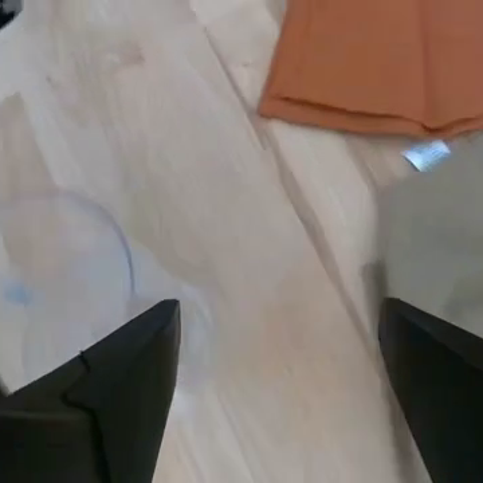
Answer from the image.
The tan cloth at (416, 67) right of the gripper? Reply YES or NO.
YES
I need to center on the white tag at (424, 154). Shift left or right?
right
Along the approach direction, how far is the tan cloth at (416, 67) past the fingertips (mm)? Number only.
199
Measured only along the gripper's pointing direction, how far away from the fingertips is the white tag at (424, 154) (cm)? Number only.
18.1
